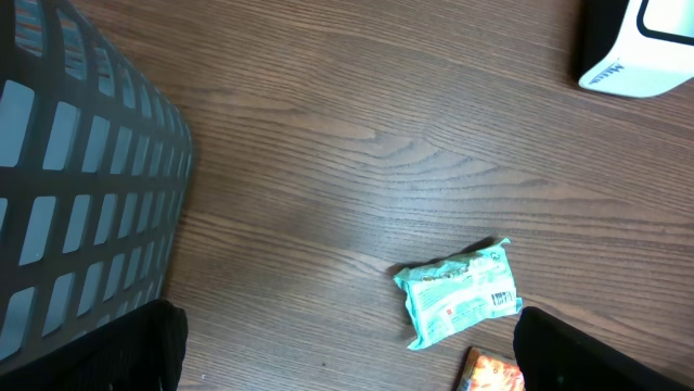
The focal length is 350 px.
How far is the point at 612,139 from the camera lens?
0.37 metres

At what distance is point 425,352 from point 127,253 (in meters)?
0.29

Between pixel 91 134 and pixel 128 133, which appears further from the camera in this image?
pixel 128 133

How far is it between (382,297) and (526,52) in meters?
0.29

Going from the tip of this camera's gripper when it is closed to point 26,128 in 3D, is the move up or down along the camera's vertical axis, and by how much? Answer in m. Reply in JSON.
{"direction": "up", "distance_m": 0.057}

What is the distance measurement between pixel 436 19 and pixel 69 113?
0.33 meters

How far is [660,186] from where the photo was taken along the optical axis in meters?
0.37

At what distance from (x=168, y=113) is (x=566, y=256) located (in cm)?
39.5

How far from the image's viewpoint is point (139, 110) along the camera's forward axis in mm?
196

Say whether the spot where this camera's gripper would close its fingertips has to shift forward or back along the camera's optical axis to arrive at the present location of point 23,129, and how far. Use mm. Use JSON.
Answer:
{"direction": "forward", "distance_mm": 21}

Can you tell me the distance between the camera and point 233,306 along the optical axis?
1.137 feet

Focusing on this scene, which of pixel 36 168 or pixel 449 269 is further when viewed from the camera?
pixel 449 269

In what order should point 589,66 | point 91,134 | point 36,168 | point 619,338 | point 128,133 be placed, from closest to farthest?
point 36,168
point 91,134
point 128,133
point 589,66
point 619,338

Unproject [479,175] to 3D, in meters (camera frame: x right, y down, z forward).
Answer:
(0.135, -0.022, 0.360)

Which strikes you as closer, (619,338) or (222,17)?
(222,17)

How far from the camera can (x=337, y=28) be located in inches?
13.81

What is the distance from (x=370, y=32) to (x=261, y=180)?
0.604 ft

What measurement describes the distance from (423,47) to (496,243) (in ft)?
0.70

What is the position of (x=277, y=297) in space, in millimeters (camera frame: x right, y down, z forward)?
(-71, 99, 349)

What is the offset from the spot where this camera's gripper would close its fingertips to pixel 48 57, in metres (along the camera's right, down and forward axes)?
(-0.104, -0.083, 0.027)

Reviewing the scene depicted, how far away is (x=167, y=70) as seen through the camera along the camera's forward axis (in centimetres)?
34.1

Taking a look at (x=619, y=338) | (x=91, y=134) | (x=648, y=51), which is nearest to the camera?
(x=91, y=134)

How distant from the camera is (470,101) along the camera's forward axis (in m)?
0.36

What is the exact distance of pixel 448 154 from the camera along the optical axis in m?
0.36

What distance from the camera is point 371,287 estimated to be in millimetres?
354

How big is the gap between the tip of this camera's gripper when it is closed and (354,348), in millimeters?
284

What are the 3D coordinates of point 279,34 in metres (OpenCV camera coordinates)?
(-0.068, -0.161, 0.347)
